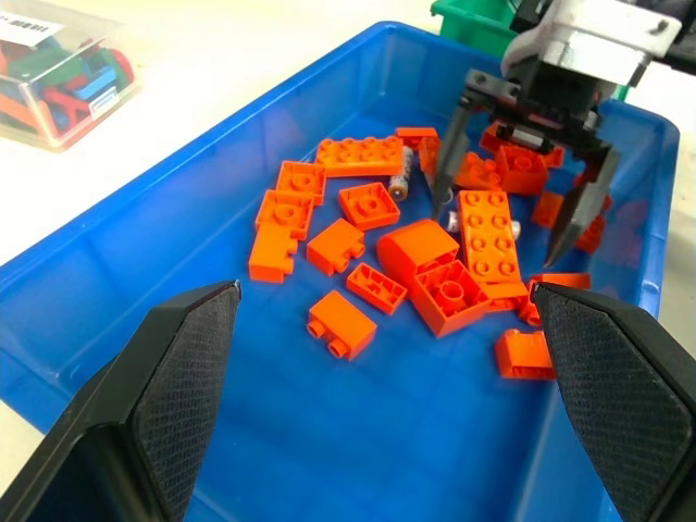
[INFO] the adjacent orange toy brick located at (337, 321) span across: 0.02 m
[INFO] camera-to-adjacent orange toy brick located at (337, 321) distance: 0.21 m
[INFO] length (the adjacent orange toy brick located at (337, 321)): 0.03 m
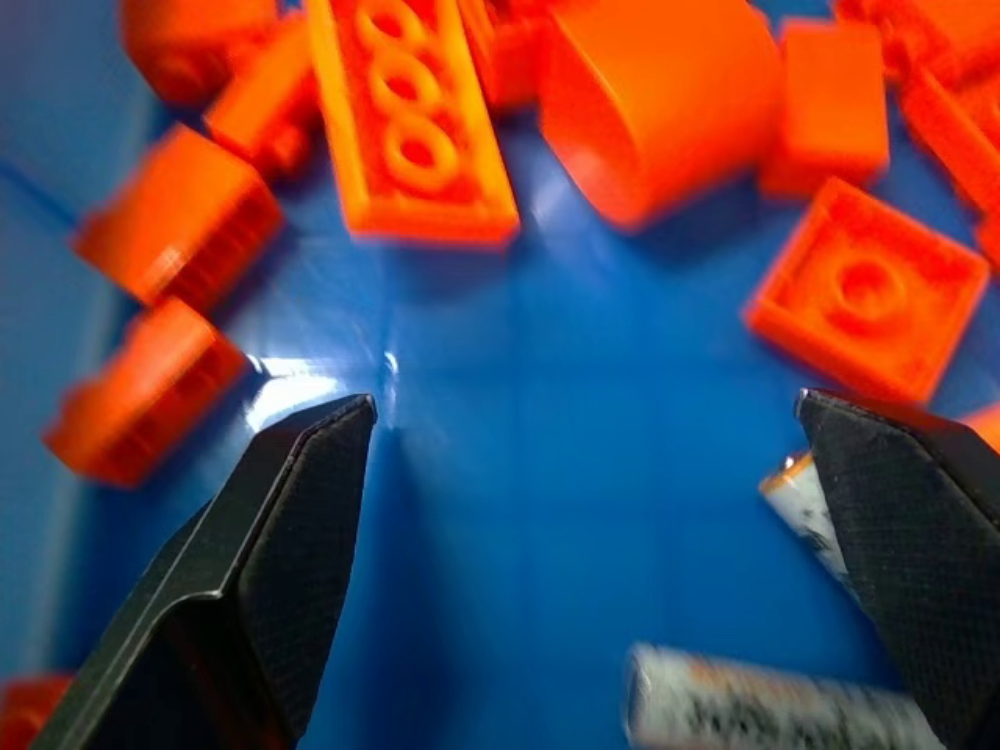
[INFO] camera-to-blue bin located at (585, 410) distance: 0.11 m
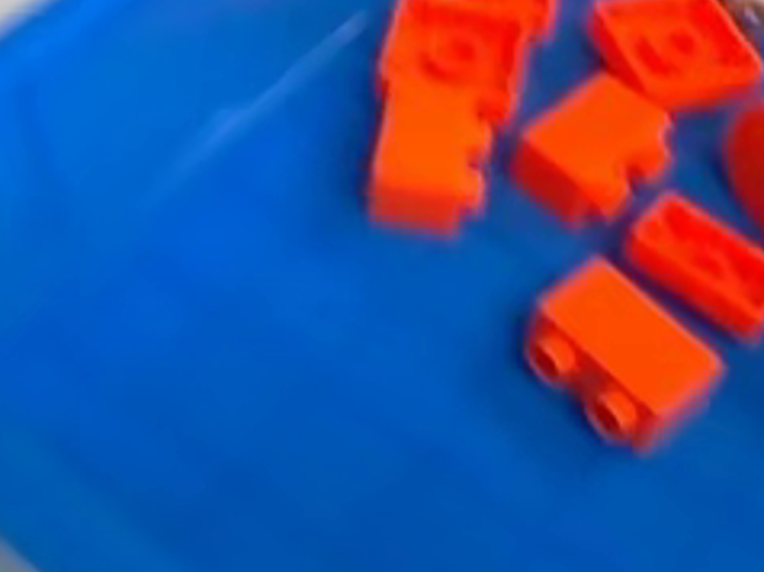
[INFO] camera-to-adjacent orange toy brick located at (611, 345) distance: 0.23 m
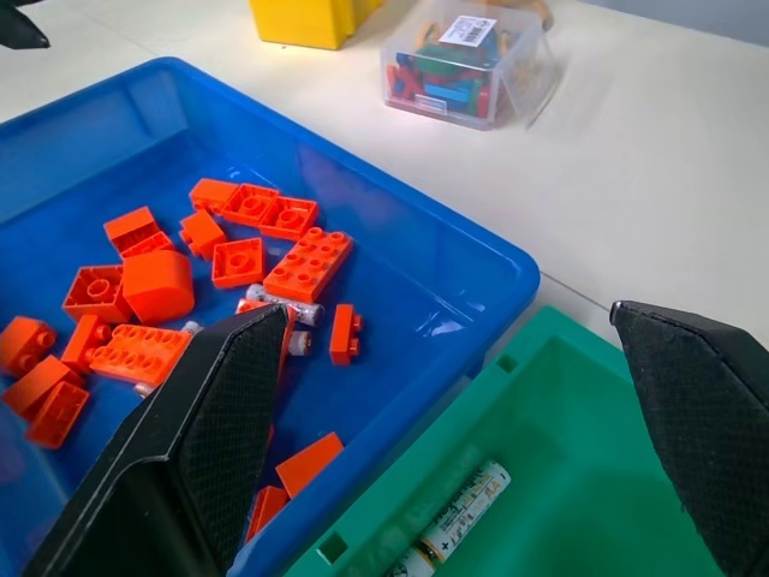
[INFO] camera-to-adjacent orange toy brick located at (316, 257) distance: 0.29 m
